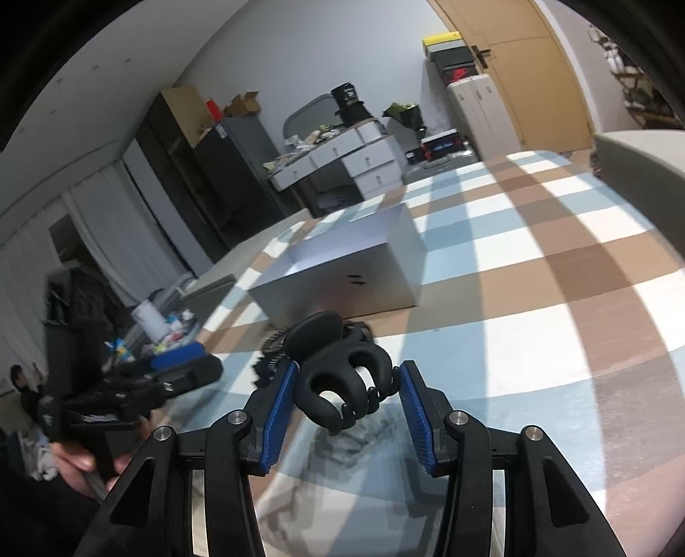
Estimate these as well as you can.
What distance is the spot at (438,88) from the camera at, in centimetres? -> I'd say 145.4 cm.
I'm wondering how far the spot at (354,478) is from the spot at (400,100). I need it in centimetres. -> approx 224.7 cm
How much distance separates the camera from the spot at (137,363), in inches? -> 7.1 in, roughly.
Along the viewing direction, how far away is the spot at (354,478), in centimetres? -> 12.4 cm.
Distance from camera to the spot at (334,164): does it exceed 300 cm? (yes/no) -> No
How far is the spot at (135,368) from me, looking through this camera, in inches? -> Depth: 6.7 in.
